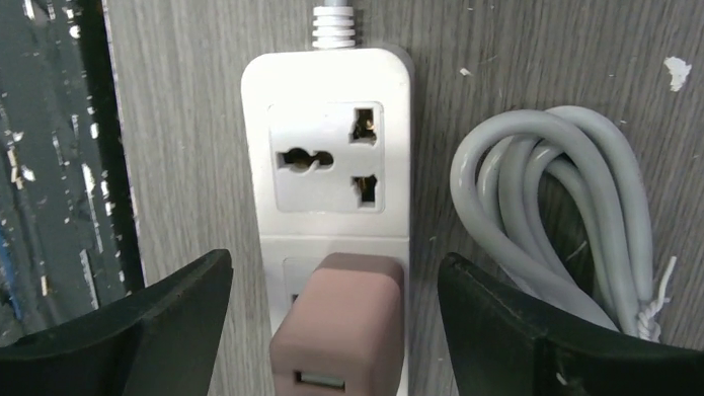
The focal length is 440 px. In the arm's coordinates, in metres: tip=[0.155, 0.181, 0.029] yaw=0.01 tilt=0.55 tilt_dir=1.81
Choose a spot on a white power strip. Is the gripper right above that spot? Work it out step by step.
White power strip: at (325, 98)
Spot straight below the gripper: (331, 260)
Gap right in the picture ≈ 0.000 m
Gap up in the picture ≈ 0.055 m
Picture right, in the arm's axes = (cos(yaw), sin(yaw)) = (cos(0.01), sin(0.01)) = (1.000, 0.010)
Picture up, in the arm's axes = (-sin(yaw), cos(yaw)) = (-0.010, 1.000)
Move = gap right × picture right + gap up × picture up = 0.000 × (1.000, 0.010) + 0.055 × (-0.010, 1.000) = (-0.001, 0.055) m
Target = tip + move = (0.155, 0.181) + (-0.001, 0.055) = (0.154, 0.236) m
Length of the move = √((-0.001)² + 0.055²) = 0.055 m
Lined up (within 0.02 m)? 0.055 ≥ 0.02, so no
